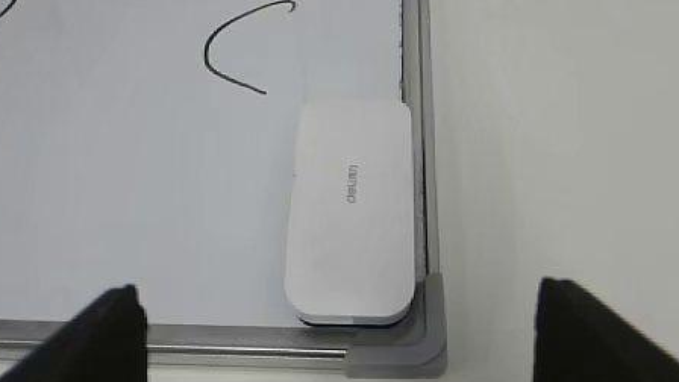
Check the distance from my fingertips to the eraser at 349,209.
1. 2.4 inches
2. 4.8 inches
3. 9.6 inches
3
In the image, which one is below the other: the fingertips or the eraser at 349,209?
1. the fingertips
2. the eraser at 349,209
1
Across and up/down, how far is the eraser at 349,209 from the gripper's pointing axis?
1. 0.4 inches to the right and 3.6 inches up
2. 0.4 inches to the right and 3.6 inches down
2
